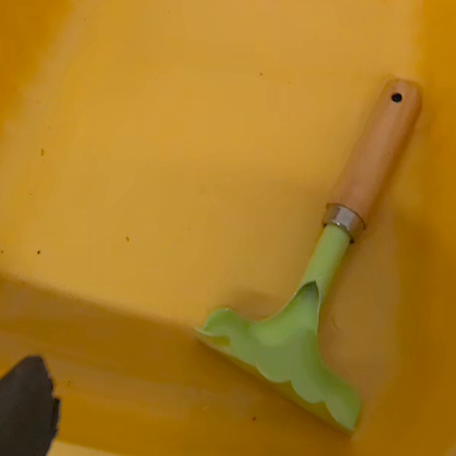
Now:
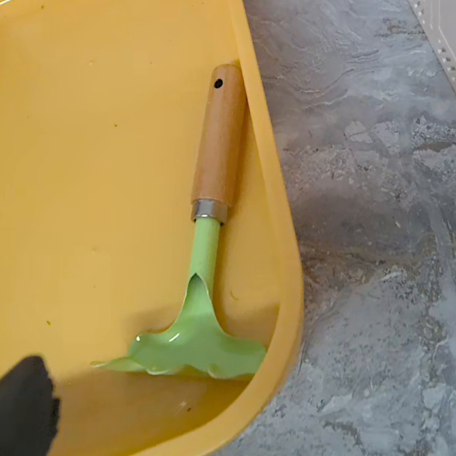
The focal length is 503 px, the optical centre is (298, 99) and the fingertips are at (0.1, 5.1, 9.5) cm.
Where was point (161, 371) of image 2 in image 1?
[240, 363]
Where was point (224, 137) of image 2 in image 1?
[387, 156]
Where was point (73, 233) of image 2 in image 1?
[182, 161]
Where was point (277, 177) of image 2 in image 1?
out of view
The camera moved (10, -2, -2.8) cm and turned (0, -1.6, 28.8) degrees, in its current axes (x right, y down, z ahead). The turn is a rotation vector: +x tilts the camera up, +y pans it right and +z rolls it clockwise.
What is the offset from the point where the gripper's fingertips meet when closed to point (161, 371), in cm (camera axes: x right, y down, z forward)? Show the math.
Same point in image 1: (240, 363)
Lens distortion: small
With the camera's turn undone = (240, 363) rotated by (0, 1.6, -28.8) degrees = (388, 355)
Shift in x = 388 − 161 = 227 px
Pixels from centre = 388 − 298 = 90 px
Depth = (focal length × move right − pixels from centre × move ahead) ÷ shift = (503 × 10 − 90 × (-2.8)) ÷ 227 = (5030 − (-252)) ÷ 227 = 5282 ÷ 227 = 23.3 cm
Right of the camera ≈ -6.3 cm
Down from the camera ≈ 11.8 cm
From the fingertips = (right, down, depth) − fingertips = (-6.3, 11.8, 23.3) − (0.1, 5.1, 9.5) = (-6.4, 6.7, 13.8) cm
Between the fingers? no
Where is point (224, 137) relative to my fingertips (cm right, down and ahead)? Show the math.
Same point in image 1: (387, 156)
Lens distortion: small
With the camera's turn undone = (387, 156) rotated by (0, 1.6, -28.8) degrees = (418, 103)
Shift in x = 418 − 224 = 194 px
Pixels from centre = 418 − 298 = 120 px
Depth = (focal length × move right − pixels from centre × move ahead) ÷ shift = (503 × 10 − 120 × (-2.8)) ÷ 194 = (5030 − (-336)) ÷ 194 = 5366 ÷ 194 = 27.7 cm
Right of the camera = (x − centre x) × depth ÷ focal length = (224 − 298) × 27.7 ÷ 503 = -4.1 cm
Down from the camera = (y − centre y) × depth ÷ focal length = (137 − 99) × 27.7 ÷ 503 = 2.1 cm
From the fingertips = (right, down, depth) − fingertips = (-4.1, 2.1, 27.7) − (0.1, 5.1, 9.5) = (-4.2, -3.0, 18.2) cm
Between the fingers? no
